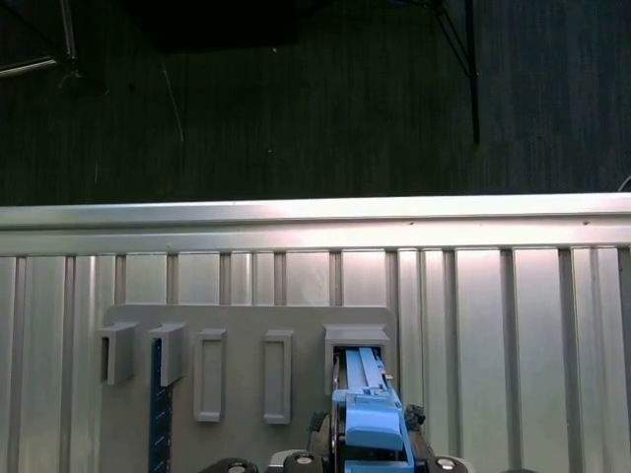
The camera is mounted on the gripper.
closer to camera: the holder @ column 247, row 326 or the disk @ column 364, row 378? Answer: the disk
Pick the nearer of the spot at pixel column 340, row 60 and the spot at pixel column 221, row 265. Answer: the spot at pixel column 221, row 265
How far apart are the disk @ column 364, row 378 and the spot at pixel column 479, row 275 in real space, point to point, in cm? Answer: approximately 15.1 cm
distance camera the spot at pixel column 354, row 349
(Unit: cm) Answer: approximately 24.3 cm
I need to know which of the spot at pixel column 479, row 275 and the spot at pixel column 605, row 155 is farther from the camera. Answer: the spot at pixel column 605, row 155
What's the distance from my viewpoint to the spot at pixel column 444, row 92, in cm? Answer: approximately 103.1 cm
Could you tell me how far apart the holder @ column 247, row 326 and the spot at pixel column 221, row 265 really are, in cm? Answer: approximately 4.7 cm
